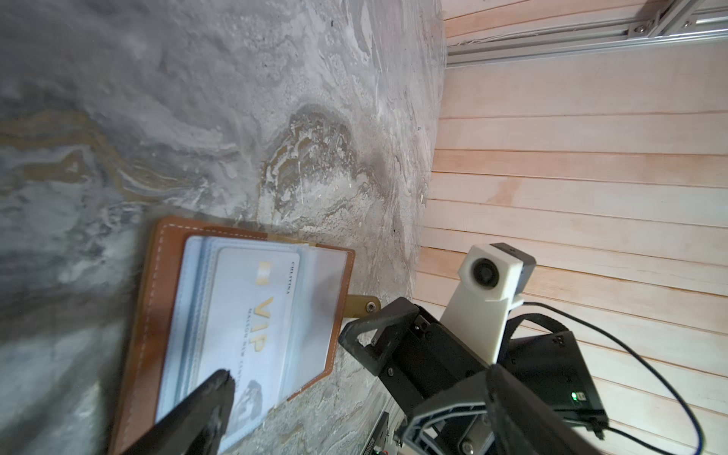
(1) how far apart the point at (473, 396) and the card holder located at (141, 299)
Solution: 170 millimetres
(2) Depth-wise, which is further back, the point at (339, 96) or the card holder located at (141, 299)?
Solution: the point at (339, 96)
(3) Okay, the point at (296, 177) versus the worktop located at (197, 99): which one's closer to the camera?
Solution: the worktop located at (197, 99)
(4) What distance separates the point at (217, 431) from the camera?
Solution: 84 millimetres
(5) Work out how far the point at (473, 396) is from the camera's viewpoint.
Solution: 149 millimetres
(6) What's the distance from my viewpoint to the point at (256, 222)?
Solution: 139 millimetres
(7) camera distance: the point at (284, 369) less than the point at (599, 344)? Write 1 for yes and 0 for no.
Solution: 1
